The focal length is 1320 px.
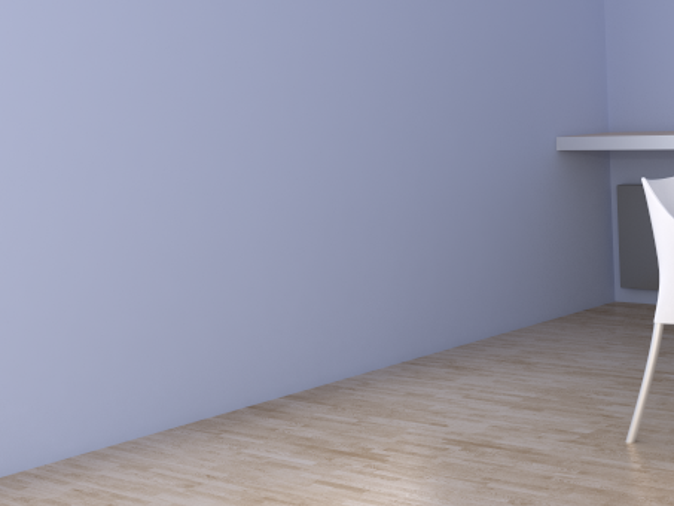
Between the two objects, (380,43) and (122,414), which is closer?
(122,414)

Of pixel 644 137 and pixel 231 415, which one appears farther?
pixel 644 137

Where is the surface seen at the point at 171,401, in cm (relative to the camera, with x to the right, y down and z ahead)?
(-54, 48, 448)

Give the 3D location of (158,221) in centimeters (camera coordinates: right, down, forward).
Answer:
(-58, -11, 440)

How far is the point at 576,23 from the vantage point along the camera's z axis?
6126mm

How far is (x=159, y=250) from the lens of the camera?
4.41 meters

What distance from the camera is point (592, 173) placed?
20.6 ft

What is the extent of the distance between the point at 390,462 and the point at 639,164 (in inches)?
114

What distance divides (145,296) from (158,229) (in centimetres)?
22

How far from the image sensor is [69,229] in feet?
13.6

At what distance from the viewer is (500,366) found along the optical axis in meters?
5.11

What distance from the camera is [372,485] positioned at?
3.67 metres

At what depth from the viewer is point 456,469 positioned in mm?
3770

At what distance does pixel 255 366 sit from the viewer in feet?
15.6

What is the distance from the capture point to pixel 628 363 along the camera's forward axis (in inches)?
197

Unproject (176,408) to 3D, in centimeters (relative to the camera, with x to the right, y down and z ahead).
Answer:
(-53, 51, 449)

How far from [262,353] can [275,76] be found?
38.8 inches

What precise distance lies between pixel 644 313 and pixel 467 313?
1.00m

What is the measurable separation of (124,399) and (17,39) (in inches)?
46.6

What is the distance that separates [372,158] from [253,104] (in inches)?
25.5

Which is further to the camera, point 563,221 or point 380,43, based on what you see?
point 563,221

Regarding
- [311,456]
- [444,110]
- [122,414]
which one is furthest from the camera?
[444,110]

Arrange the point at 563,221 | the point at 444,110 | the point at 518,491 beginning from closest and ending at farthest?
the point at 518,491 < the point at 444,110 < the point at 563,221
